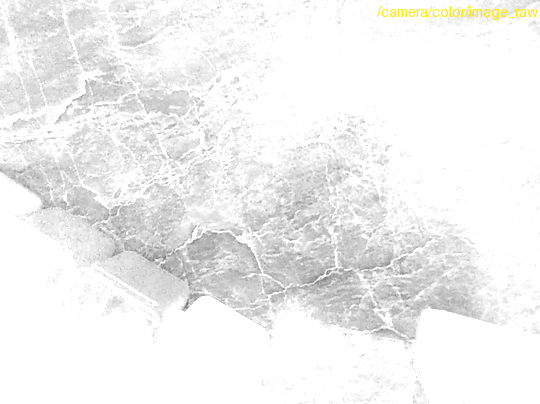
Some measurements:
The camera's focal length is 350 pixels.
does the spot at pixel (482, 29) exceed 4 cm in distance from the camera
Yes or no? Yes
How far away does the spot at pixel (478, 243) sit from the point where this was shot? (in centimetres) 9.5 cm
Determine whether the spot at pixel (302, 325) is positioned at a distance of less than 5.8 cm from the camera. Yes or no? No
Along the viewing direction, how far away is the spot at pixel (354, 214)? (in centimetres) 10.0 cm
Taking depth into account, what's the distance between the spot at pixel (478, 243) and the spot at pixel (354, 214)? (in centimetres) 3.5 cm
